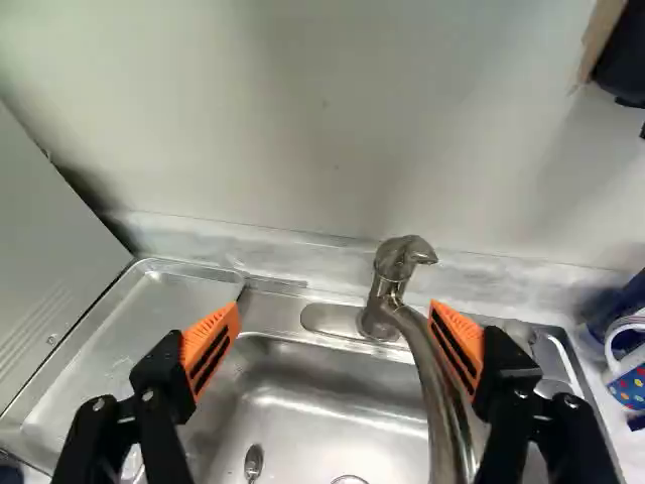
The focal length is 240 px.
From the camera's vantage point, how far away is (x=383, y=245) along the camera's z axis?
26.9cm

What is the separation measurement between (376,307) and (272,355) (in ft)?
0.711

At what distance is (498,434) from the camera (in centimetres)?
8.7

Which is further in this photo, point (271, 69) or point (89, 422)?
point (271, 69)

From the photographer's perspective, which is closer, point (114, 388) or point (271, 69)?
point (271, 69)

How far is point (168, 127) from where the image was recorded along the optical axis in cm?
30.6

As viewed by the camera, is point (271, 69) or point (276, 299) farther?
point (276, 299)

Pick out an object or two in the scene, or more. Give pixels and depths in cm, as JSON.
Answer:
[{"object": "faucet", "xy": [398, 292], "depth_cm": 28.1}, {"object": "spoon", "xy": [253, 463], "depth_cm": 42.3}, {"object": "metal tray", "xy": [122, 338], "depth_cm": 38.1}]

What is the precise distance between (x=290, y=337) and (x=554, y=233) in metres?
0.406

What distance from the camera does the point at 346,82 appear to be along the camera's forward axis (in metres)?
0.239

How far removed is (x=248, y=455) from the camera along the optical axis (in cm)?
42.9

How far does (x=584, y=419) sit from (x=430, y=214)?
0.909ft

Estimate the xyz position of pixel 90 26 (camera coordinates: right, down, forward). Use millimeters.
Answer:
(-251, -238, 233)

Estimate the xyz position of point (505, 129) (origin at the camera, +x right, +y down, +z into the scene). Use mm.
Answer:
(182, -129, 244)

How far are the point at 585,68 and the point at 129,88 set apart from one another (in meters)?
0.469

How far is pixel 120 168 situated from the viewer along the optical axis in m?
0.372

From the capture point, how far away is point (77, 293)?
0.365 metres

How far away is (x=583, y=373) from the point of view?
0.332 metres
